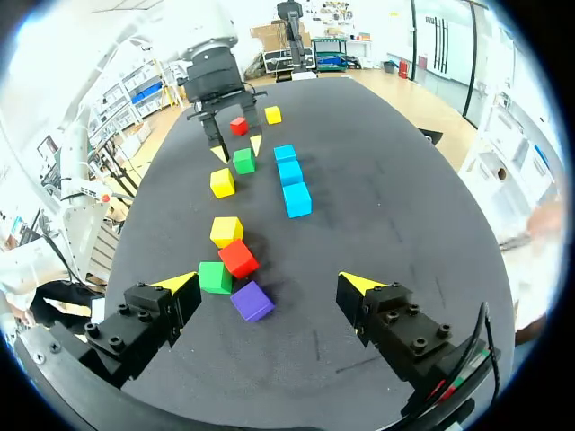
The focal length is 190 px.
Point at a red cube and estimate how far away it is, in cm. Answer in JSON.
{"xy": [240, 262], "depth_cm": 19.0}
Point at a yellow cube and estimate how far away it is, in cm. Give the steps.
Location: (222, 184)
Edges: (217, 170), (226, 196)
Span in the image = √((226 - 217)² + (196 - 170)²) = 28 px
Physical span ≈ 4.2 cm
Distance from the camera = focal length · physical span / span in the image = 190 · 4.2 / 28 = 28.5 cm
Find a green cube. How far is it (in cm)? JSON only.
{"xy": [214, 276], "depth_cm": 18.4}
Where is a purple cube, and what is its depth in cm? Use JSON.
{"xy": [250, 301], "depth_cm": 16.3}
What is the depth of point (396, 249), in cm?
19.4
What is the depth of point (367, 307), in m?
0.070
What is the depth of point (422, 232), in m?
0.197
